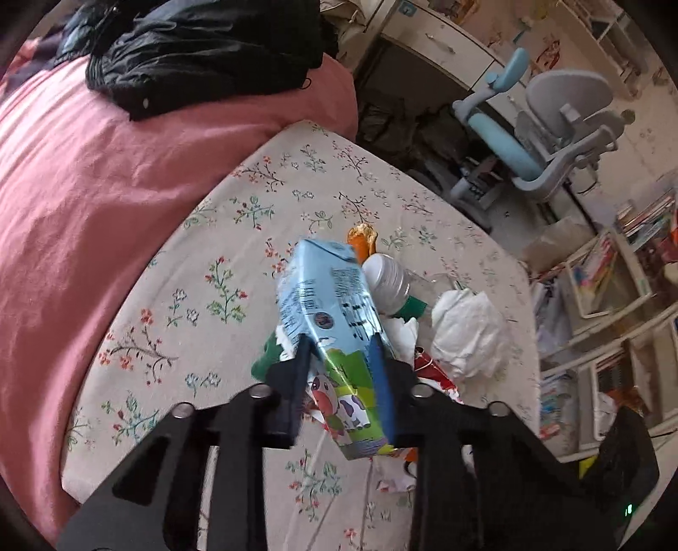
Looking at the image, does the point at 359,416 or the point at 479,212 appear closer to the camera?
the point at 359,416

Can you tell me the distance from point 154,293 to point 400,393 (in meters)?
0.169

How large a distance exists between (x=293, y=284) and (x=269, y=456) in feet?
0.377

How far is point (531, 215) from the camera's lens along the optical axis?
814 mm

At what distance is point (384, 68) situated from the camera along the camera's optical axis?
110.0cm

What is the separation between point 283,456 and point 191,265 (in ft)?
0.493

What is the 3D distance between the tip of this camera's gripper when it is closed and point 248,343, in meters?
0.073

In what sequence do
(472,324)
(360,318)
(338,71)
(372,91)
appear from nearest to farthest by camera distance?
(360,318)
(472,324)
(338,71)
(372,91)

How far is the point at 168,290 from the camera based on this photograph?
0.158m

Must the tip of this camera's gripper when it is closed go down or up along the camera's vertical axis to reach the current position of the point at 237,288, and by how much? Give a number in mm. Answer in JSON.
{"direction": "up", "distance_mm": 26}

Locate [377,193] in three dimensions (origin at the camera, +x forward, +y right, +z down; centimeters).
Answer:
(31.6, 5.1, -10.4)

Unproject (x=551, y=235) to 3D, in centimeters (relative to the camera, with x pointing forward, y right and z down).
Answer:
(68.7, 75.8, -14.2)

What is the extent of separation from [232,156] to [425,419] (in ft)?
0.884

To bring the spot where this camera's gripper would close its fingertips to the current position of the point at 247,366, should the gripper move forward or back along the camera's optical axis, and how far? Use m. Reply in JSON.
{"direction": "forward", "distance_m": 0.031}

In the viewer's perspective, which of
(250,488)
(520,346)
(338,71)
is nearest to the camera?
(250,488)

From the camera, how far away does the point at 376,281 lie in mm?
176

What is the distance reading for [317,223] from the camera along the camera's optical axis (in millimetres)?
250

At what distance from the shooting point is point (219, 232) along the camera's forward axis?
197mm

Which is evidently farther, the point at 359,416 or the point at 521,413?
the point at 521,413

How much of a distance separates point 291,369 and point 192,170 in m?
0.200

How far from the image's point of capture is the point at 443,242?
1.085 feet

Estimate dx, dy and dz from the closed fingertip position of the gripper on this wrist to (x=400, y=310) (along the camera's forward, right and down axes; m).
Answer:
(0.053, 0.046, -0.010)

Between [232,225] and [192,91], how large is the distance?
0.164 m

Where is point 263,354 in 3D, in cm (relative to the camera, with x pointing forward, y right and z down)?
(17.0, -5.1, 5.4)

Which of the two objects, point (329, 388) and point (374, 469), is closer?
point (329, 388)

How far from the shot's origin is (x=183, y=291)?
163 millimetres

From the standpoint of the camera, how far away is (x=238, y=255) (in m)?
0.197
